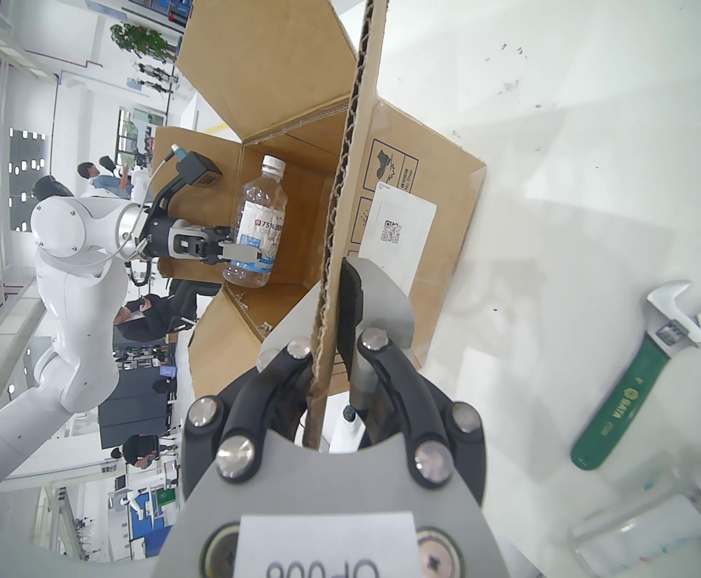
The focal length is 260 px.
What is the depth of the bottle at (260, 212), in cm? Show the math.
Real size ≈ 18.3 cm
Opposite edges: (244, 287), (273, 156)
Size in pixels = √((273 - 244)² + (287 - 156)²) = 134 px
Distance = focal length × real size / size in pixels = 260 × 18.3 / 134 = 35.5 cm
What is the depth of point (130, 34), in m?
3.820
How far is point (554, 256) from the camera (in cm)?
20.9
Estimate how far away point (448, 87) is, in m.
0.292
